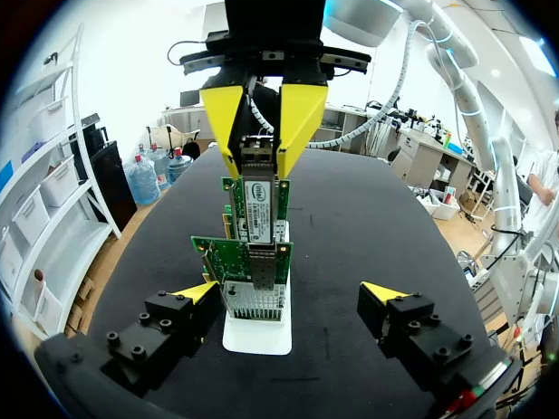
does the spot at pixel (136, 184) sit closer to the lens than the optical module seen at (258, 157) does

No.

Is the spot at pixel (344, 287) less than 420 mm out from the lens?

Yes.

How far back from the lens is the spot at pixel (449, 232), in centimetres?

146.9 cm or so.

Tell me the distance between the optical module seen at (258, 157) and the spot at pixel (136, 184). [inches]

About 74.6 in.

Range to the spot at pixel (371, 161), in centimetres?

Looks like 65.2 cm.

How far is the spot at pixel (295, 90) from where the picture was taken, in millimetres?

Looks like 93 mm.

